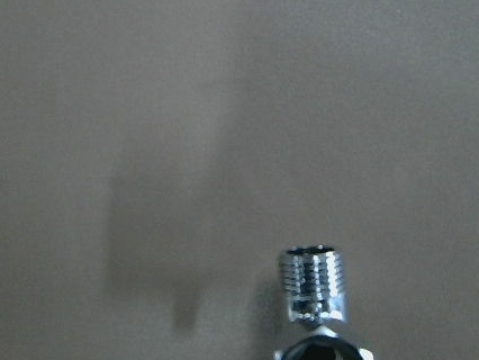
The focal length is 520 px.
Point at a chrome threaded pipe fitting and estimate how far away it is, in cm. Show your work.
Position in the image: (312, 270)
Edges: (308, 247), (319, 324)
Apparent size = √((319 - 308)² + (324 - 247)²) = 78 px
Real size ≈ 2.2 cm
Depth = focal length · real size / apparent size = 520 · 2.2 / 78 = 14.7 cm
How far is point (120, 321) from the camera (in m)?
0.19
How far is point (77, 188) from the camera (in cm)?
19.5
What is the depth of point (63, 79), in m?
0.20
